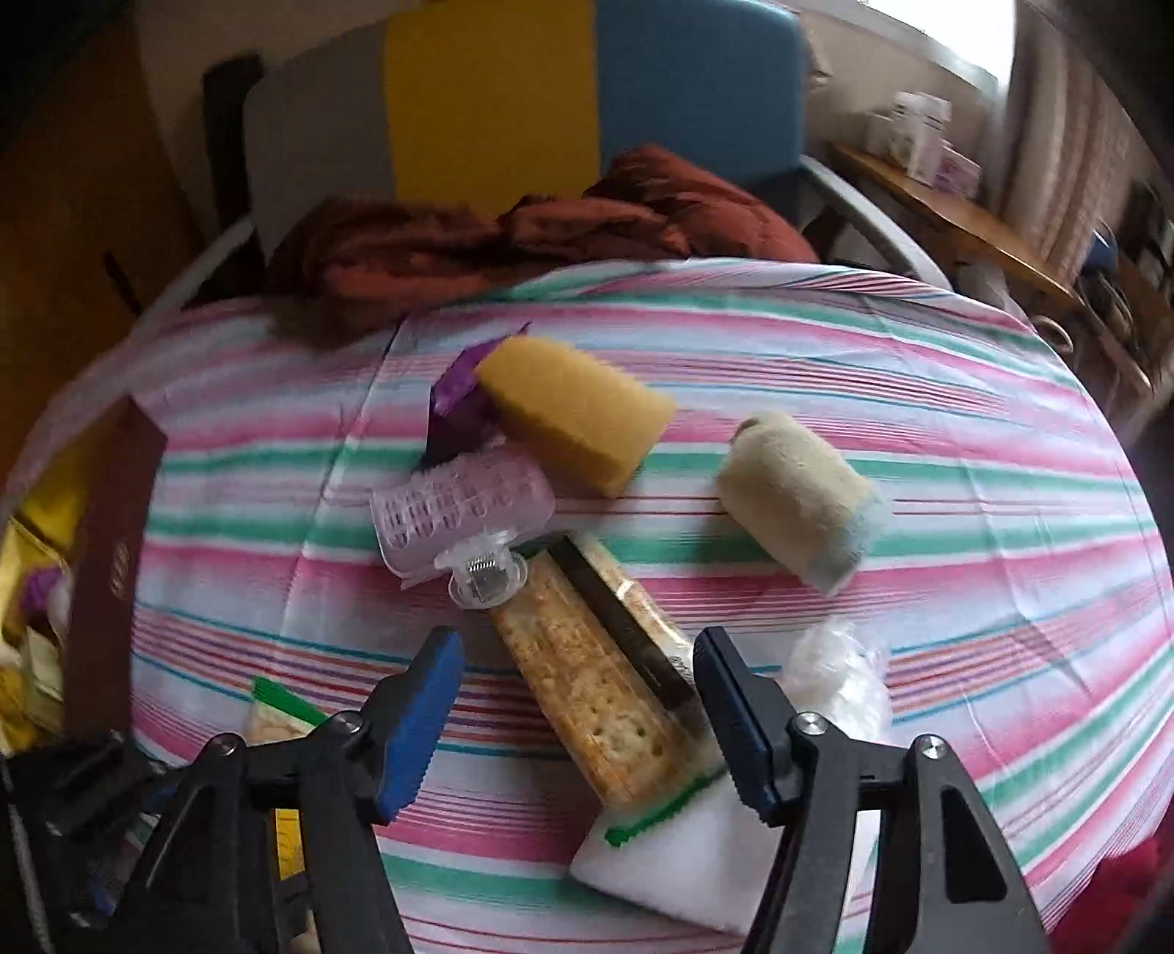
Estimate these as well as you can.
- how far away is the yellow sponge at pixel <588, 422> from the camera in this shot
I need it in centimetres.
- 15.0 centimetres
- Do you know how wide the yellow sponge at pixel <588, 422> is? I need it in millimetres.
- 42 millimetres
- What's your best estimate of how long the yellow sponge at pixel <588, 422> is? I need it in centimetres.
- 6.6 centimetres
